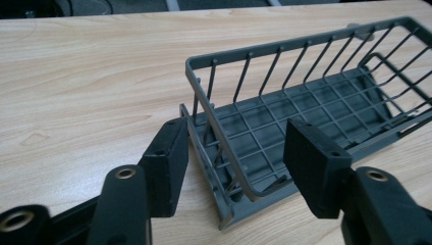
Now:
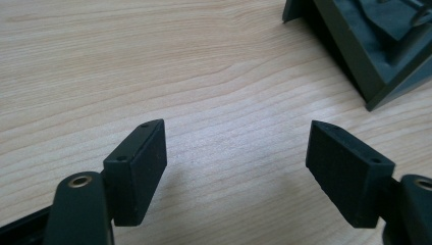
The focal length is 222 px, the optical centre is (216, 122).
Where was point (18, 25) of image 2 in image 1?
out of view
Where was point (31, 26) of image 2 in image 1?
out of view
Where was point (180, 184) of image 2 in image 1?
out of view
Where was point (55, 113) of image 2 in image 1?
out of view
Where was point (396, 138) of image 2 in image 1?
out of view
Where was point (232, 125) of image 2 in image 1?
out of view
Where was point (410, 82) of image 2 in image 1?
out of view
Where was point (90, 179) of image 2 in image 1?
on the gripper
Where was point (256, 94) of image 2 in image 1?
out of view
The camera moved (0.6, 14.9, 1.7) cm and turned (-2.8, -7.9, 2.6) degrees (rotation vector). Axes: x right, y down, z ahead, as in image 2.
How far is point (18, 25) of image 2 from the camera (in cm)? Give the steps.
Match in image 1: out of view, so can't triangulate
Depth by eye ~ 16.8 cm
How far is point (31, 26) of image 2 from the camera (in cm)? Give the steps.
Match in image 1: out of view, so can't triangulate
Depth by eye ~ 16.8 cm
